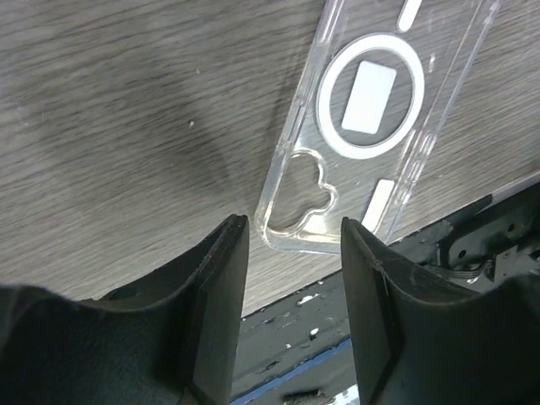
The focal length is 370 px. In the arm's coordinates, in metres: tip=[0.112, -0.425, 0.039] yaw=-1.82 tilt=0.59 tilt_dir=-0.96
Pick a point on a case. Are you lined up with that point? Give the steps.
Case: at (406, 19)
Where the gripper would land: (273, 200)
Offset right in the picture ≈ 0.060 m
Offset up in the picture ≈ 0.076 m
Picture right, in the arm's axes = (cos(yaw), sin(yaw)) = (cos(-1.82), sin(-1.82)) = (-0.247, -0.969)
Picture up, in the arm's axes = (-sin(yaw), cos(yaw)) = (0.969, -0.247)
Move = offset right × picture right + offset up × picture up = 0.060 × (-0.247, -0.969) + 0.076 × (0.969, -0.247) = (0.059, -0.077) m
Goal = tip + move = (0.112, -0.425) + (0.059, -0.077) = (0.171, -0.502) m
Distance to move = √(0.059² + (-0.077)²) = 0.097 m
Lined up (within 0.02 m)? 0.097 ≥ 0.02, so no
